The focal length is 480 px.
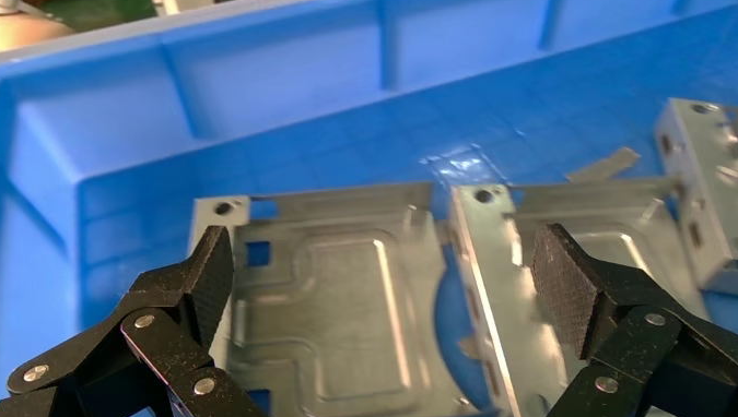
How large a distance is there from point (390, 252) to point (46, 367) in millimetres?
148

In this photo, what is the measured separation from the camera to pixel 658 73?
0.32 m

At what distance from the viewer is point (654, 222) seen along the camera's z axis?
224 mm

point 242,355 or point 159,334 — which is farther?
point 242,355

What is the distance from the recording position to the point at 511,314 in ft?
0.59

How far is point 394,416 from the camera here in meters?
0.17

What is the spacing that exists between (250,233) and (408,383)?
97mm

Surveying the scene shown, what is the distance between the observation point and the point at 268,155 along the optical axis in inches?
10.87

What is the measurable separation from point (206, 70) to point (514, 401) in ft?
0.70

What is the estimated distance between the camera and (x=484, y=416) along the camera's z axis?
0.17m

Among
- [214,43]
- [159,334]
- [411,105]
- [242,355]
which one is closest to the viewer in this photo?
[159,334]

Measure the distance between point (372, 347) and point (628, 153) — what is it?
18.4 cm

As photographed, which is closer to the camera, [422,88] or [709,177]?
[709,177]

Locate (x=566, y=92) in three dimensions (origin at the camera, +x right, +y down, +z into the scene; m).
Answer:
(0.126, -0.074, 0.309)

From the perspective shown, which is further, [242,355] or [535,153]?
[535,153]

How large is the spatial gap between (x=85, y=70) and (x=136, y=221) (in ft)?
0.26

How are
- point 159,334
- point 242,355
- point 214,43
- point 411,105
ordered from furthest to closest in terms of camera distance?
point 411,105 → point 214,43 → point 242,355 → point 159,334

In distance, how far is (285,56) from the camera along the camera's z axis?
259 mm

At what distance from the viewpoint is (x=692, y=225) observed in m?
0.21

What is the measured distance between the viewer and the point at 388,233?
226mm

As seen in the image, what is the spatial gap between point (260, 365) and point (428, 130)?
0.17 m

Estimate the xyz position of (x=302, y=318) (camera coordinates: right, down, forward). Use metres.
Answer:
(-0.028, 0.046, 0.199)

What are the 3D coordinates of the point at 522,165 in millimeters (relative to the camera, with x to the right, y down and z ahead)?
(84, -24, 266)
